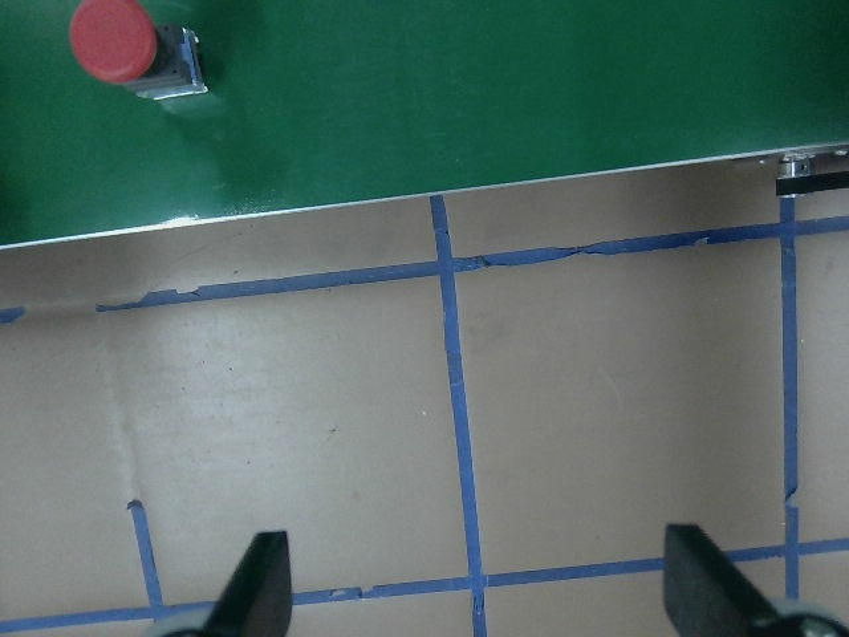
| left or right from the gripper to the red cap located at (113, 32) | left |
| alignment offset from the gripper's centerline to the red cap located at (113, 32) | left: 6.2 in, then up: 7.0 in |
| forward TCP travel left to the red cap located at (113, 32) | 5.5 in |
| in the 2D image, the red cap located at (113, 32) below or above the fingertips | above |
